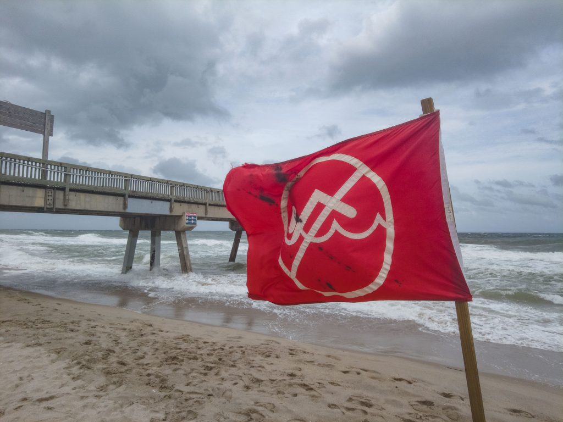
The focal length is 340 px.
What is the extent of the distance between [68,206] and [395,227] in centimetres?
1327

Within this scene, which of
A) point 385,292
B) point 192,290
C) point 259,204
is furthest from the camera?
point 192,290

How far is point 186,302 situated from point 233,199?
322 inches

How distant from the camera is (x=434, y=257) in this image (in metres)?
2.67

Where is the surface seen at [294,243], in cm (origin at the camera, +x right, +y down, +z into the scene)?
(13, 32, 338)

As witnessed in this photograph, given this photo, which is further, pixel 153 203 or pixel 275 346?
pixel 153 203

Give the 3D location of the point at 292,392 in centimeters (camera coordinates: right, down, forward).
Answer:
(13, 214, 396)

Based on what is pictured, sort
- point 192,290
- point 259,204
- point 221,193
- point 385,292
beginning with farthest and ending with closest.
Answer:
1. point 221,193
2. point 192,290
3. point 259,204
4. point 385,292

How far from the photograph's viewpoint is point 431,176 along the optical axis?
2.76 meters

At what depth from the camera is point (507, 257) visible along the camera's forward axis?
24.0m

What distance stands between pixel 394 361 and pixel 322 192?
3.86 meters

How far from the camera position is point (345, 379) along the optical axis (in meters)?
4.49

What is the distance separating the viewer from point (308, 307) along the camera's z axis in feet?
32.4

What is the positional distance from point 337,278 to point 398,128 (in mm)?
1446

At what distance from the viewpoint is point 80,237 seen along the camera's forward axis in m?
56.3

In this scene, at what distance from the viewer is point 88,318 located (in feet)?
24.7

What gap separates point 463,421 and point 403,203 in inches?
98.6

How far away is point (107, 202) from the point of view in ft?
45.4

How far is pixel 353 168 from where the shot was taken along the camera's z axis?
3.14m

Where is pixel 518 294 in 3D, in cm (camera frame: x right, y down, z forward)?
(832, 292, 1177)

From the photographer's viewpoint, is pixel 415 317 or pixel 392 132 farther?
pixel 415 317

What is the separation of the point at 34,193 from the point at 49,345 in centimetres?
877
